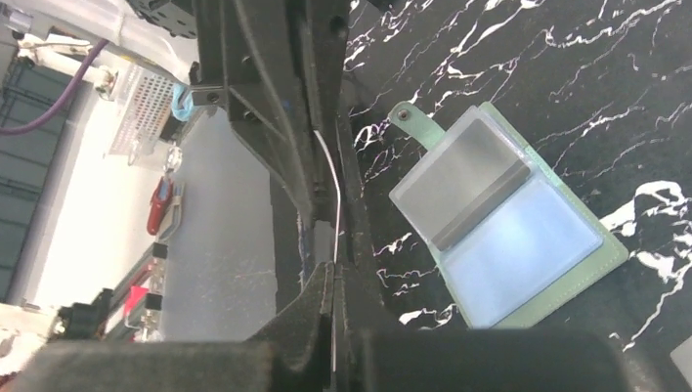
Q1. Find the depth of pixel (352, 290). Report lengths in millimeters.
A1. about 109 millimeters

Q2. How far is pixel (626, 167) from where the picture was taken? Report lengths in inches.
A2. about 9.5 inches

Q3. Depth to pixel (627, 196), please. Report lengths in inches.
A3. about 9.3 inches

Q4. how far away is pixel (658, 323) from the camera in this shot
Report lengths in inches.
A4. about 8.1 inches

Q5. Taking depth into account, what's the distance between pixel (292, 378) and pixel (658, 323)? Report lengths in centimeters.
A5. about 23.4 centimeters

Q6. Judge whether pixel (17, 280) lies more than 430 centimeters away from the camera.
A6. no

